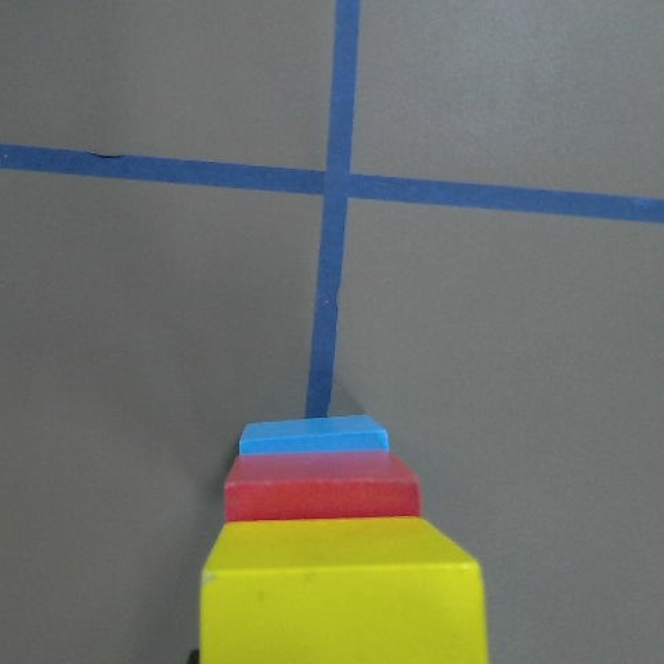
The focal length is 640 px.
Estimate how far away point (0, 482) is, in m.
0.26
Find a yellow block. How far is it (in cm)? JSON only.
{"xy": [321, 591], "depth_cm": 13.1}
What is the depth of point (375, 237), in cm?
26.3
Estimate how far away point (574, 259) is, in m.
0.26
